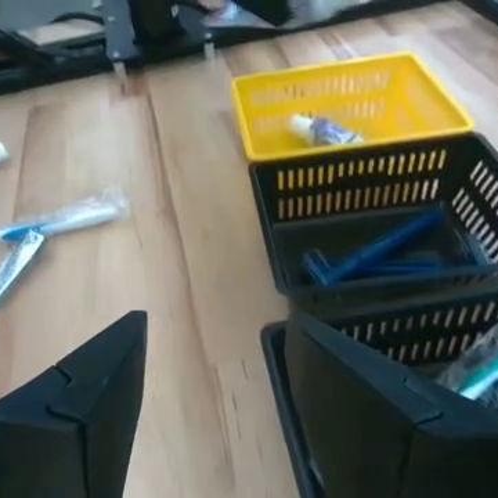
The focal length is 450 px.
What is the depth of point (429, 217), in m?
0.307
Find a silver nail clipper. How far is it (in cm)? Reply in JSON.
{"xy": [22, 256], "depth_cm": 33.8}
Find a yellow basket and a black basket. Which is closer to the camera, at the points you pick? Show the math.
Yellow basket: at (378, 94), depth ≈ 38.2 cm
Black basket: at (335, 198), depth ≈ 32.3 cm
Depths: 32.3 < 38.2
Closer: black basket
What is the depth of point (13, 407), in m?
0.061
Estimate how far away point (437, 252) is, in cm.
29.9
